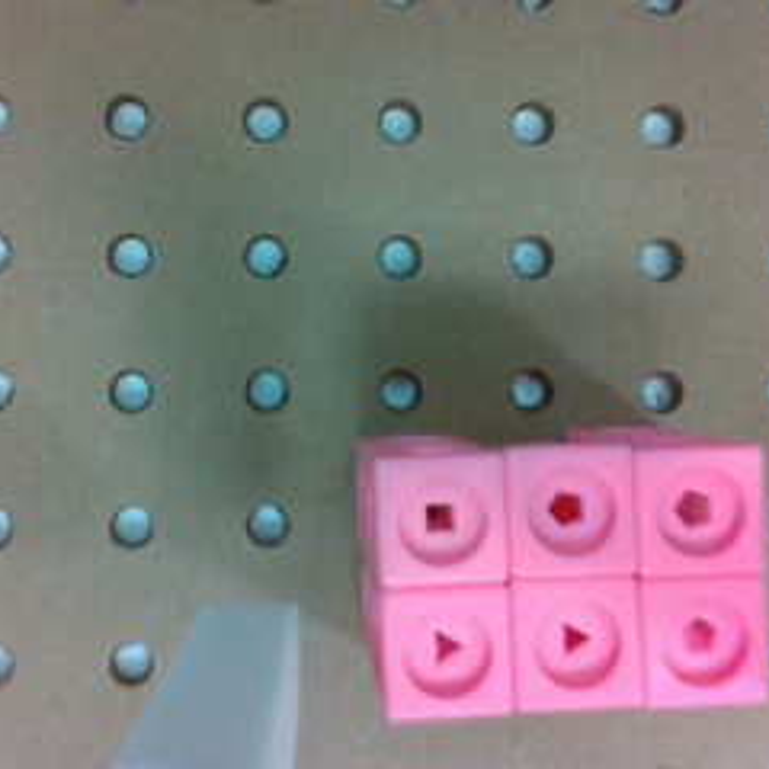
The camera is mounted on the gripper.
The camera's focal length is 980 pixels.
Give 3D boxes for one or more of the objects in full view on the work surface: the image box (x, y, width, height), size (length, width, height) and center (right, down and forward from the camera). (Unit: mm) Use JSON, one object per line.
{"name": "pink plastic cube block", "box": [359, 436, 147, 150], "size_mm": [20, 20, 40], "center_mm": [6, 19, 167]}

